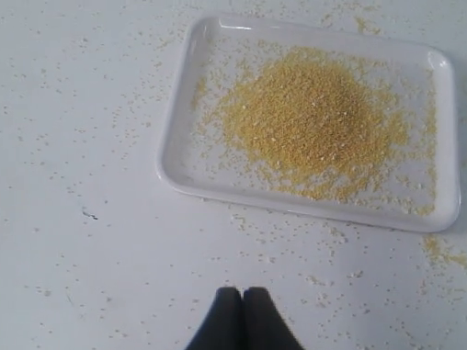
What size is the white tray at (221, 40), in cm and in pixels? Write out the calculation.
Real size: about 26.1 cm
Opposite edges: (171, 98), (456, 144)
Size in the image = sqrt((456 - 171)^2 + (144 - 98)^2) = 289 px
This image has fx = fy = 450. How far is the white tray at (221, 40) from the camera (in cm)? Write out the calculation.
Distance from the camera = focal length * real size / size in the image = 450 * 26.1 / 289 = 40.6 cm
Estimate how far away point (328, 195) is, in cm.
38.9
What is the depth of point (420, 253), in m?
0.376
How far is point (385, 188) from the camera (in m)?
0.394
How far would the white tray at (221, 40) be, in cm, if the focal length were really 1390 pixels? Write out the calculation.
Distance from the camera = focal length * real size / size in the image = 1390 * 26.1 / 289 = 125.5 cm
